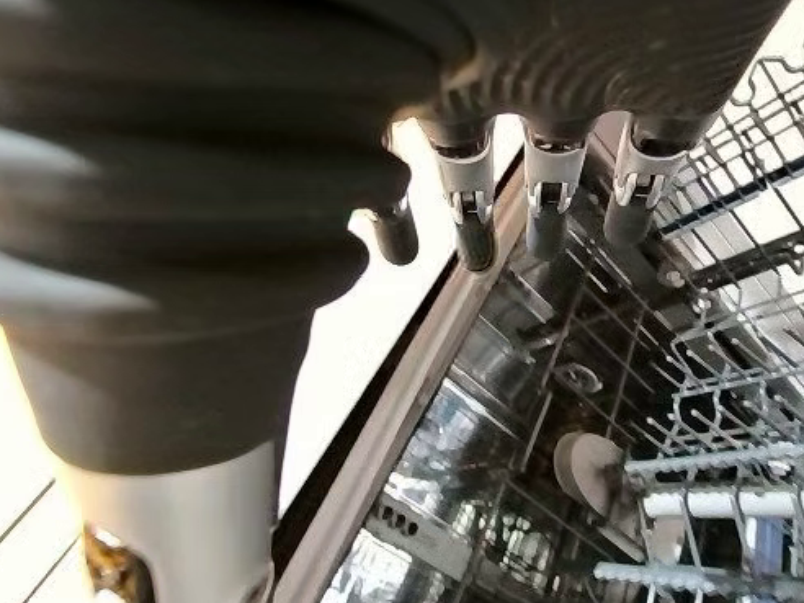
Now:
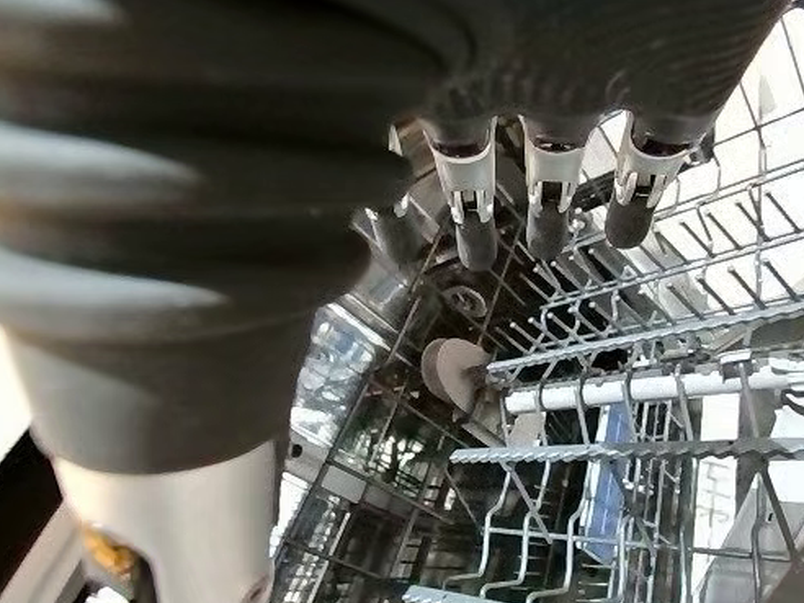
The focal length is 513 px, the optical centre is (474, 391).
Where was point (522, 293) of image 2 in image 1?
[653, 382]
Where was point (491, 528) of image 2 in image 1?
out of view
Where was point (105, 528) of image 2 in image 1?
on the gripper
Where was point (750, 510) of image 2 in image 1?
out of view
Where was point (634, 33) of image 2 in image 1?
on the gripper
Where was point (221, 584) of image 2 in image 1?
on the gripper
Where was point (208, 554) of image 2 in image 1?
on the gripper
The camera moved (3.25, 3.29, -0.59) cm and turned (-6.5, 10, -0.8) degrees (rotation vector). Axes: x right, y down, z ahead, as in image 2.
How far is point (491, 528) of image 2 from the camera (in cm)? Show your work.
Same point in image 1: out of view, so can't triangulate
Depth by eye ≈ 38.2 cm
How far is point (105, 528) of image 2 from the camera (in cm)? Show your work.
Same point in image 1: it moves with the camera, so can't triangulate
Depth by eye ≈ 6.2 cm
